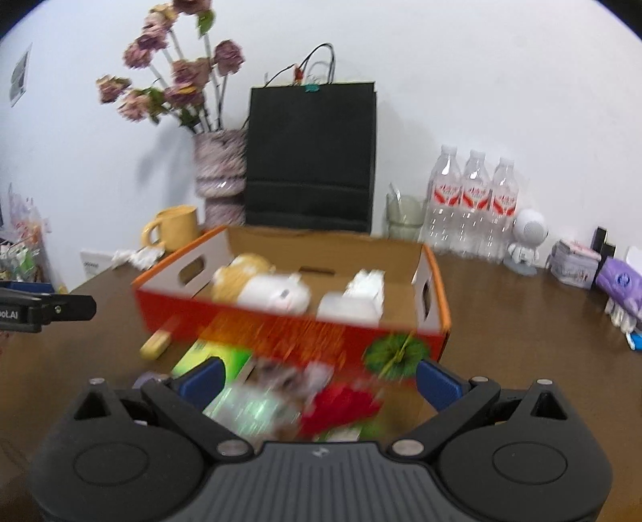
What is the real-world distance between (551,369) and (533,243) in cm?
33.9

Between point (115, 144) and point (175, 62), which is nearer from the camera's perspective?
point (175, 62)

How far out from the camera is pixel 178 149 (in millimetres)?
697

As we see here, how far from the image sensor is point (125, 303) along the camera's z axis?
385 millimetres

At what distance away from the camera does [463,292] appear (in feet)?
1.471

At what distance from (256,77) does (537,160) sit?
0.660 metres

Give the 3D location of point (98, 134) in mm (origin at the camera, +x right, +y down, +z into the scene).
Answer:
(-795, -549, 730)

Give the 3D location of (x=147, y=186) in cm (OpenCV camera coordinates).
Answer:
(-54.2, -31.8, 77.3)

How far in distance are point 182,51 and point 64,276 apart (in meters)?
1.287

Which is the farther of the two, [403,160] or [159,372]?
[403,160]

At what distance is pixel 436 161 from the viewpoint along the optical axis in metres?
0.557

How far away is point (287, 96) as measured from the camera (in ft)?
1.578

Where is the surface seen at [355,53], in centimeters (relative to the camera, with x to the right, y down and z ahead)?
(7.2, -50.1, 48.6)

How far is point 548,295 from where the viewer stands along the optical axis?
1.464 feet

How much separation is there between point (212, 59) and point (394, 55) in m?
0.366

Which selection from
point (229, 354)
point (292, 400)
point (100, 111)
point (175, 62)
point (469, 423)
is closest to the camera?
point (469, 423)

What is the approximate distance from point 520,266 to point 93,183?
1357mm

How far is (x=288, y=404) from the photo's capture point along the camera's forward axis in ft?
0.670

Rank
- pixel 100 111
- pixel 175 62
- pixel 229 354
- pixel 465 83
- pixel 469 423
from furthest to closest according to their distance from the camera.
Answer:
1. pixel 100 111
2. pixel 465 83
3. pixel 175 62
4. pixel 229 354
5. pixel 469 423

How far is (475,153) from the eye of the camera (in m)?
0.497

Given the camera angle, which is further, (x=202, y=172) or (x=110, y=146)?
(x=110, y=146)

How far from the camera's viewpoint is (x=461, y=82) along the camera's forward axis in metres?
0.457

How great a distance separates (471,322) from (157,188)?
0.876m
